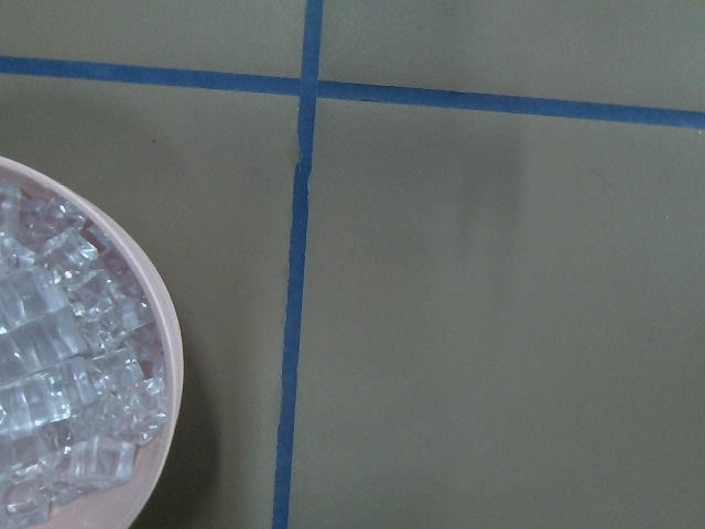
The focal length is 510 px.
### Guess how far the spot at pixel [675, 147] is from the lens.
313 millimetres.

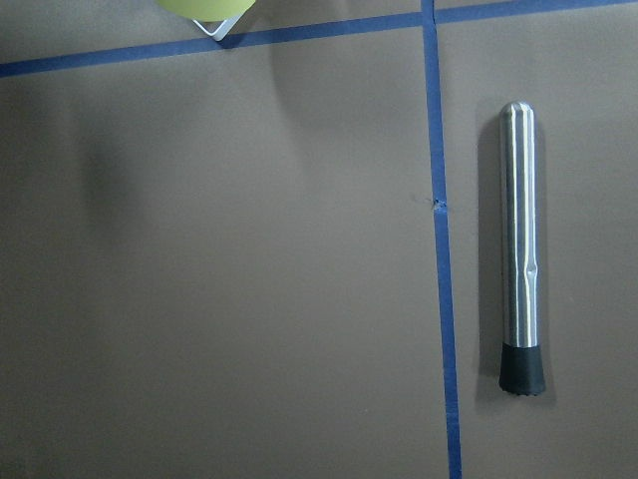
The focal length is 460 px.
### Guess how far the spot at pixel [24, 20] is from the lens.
351 millimetres.

